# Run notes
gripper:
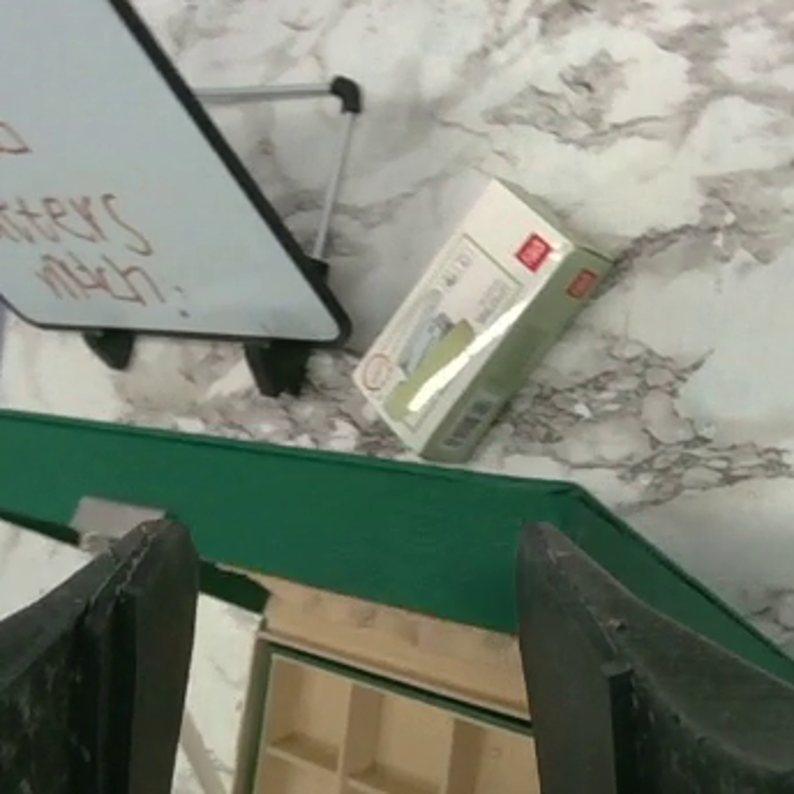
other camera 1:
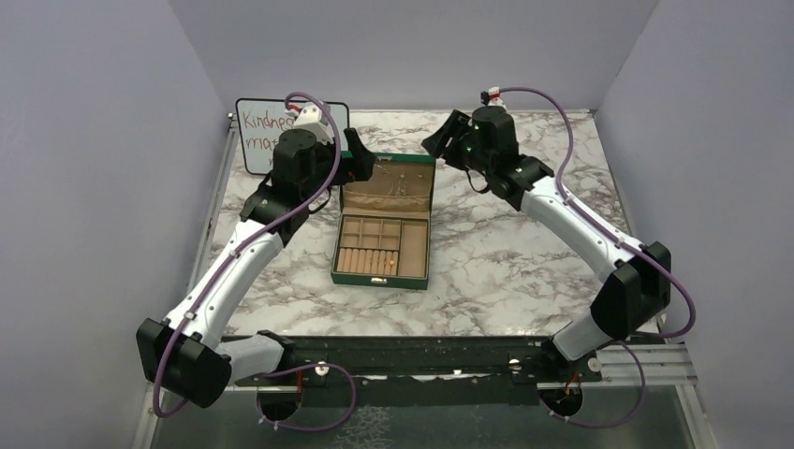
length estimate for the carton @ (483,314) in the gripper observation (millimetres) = 112
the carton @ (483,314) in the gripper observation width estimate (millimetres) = 61
